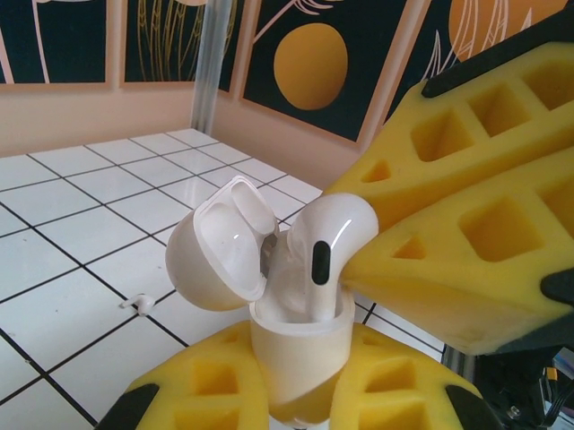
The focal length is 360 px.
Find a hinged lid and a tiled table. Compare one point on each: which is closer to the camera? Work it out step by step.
Hinged lid: at (221, 246), depth ≈ 7.4 cm
Tiled table: at (71, 206), depth ≈ 49.9 cm
Depths: 7.4 < 49.9
Closer: hinged lid
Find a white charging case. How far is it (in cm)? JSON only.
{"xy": [296, 354], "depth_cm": 6.5}
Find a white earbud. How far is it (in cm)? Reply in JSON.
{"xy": [323, 246], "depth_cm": 6.7}
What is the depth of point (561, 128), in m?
0.064
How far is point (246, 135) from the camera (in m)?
0.902
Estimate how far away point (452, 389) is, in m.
0.061
